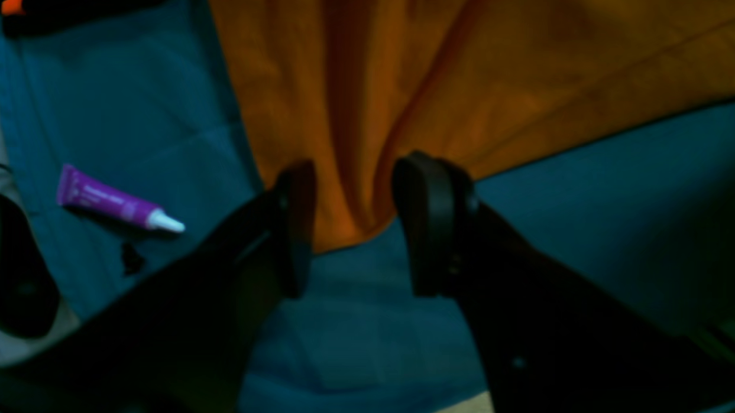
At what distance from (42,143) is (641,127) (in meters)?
0.327

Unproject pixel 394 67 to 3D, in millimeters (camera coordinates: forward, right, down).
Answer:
(153, 13, -66)

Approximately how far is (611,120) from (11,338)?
41.8 cm

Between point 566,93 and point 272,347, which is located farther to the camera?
point 272,347

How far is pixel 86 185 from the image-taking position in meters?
0.189

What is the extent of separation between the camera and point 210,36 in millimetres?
167

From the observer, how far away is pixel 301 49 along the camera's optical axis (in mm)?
159

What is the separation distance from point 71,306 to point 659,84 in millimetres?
341

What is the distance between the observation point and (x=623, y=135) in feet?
0.480

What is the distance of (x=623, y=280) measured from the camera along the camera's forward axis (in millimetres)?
162

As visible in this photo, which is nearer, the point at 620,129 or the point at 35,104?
the point at 620,129

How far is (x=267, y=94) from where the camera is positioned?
0.166m

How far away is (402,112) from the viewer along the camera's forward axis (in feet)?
0.517

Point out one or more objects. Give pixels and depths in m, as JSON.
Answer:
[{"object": "purple tube", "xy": [116, 200], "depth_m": 0.186}, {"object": "t-shirt", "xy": [460, 78], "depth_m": 0.148}]

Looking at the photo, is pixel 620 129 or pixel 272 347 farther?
pixel 272 347

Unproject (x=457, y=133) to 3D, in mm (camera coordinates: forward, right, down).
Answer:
(157, 44, -36)

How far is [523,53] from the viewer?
0.141m
